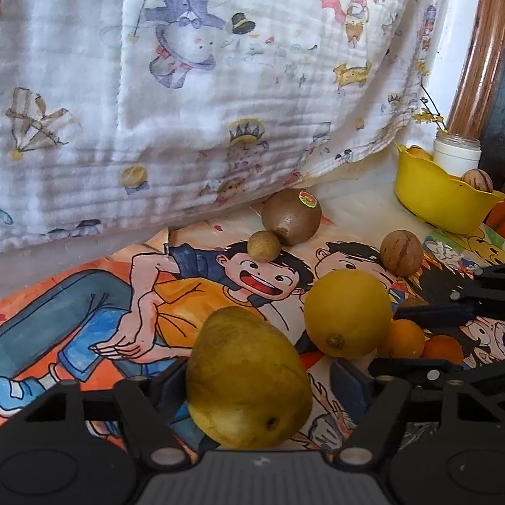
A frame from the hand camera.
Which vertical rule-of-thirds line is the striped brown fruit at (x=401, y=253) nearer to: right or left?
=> right
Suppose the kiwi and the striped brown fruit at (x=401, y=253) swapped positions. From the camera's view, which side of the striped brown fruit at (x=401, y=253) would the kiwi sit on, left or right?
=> right
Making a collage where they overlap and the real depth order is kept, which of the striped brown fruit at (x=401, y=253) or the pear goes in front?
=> the pear
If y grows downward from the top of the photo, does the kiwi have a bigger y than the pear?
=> no
